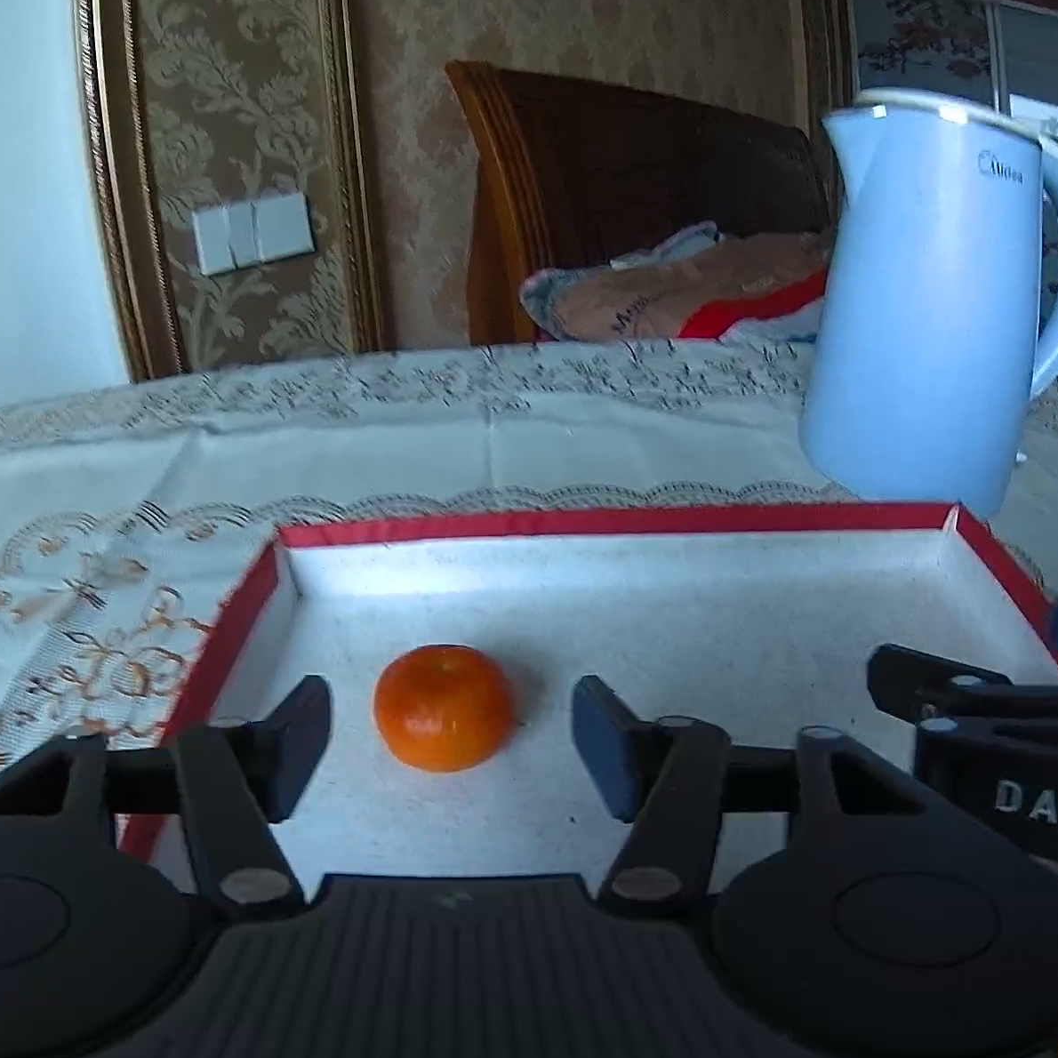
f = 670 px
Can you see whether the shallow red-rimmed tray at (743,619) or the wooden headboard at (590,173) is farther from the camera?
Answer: The wooden headboard.
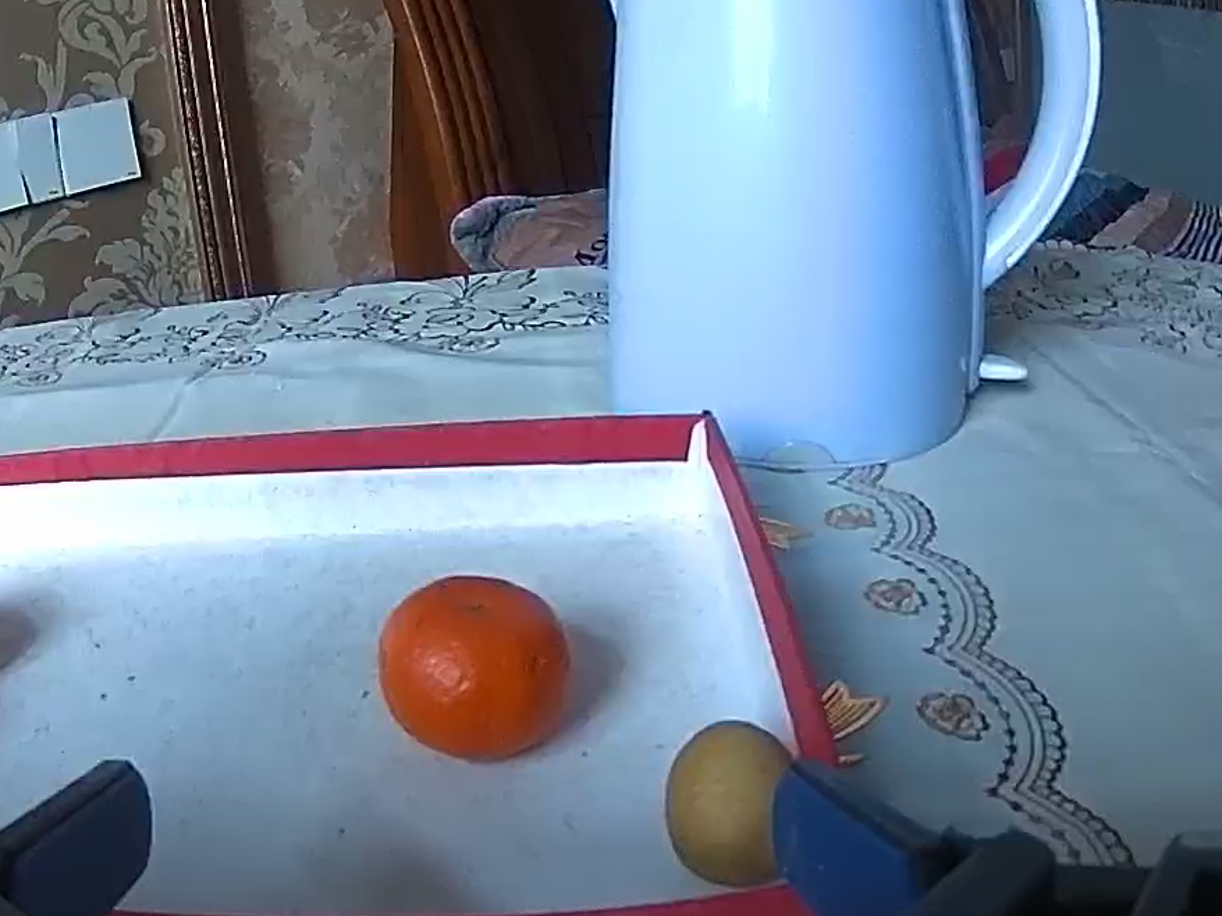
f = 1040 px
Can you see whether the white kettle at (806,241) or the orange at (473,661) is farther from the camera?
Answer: The white kettle.
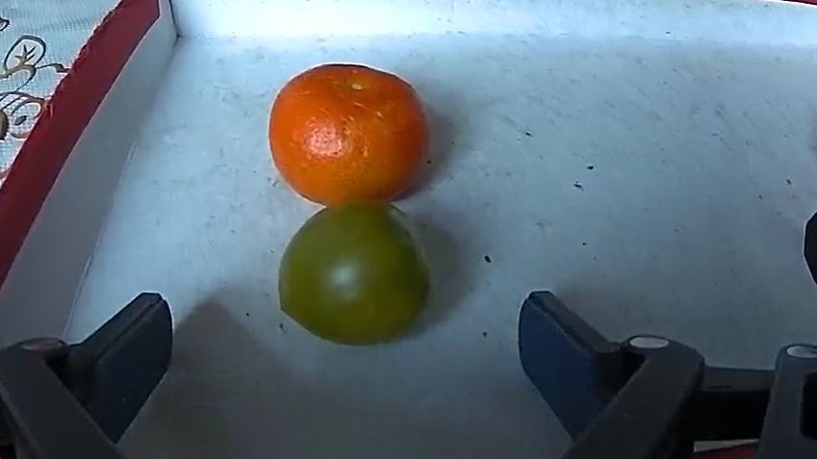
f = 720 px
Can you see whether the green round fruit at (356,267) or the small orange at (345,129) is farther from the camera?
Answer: The small orange.
